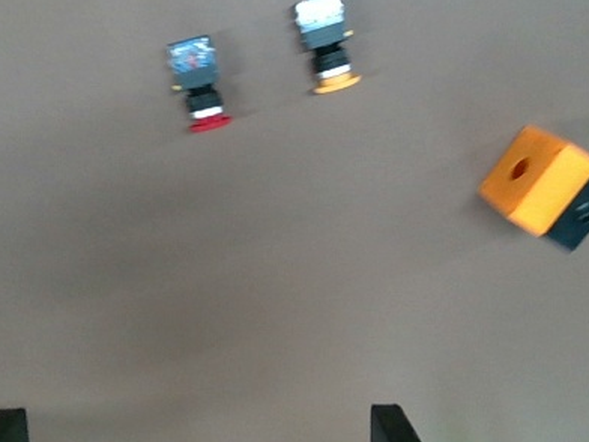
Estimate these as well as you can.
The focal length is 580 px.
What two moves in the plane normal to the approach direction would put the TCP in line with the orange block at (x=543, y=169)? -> Right: 0.257 m, up: 0.054 m
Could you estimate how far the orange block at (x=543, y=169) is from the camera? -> Roughly 0.461 m
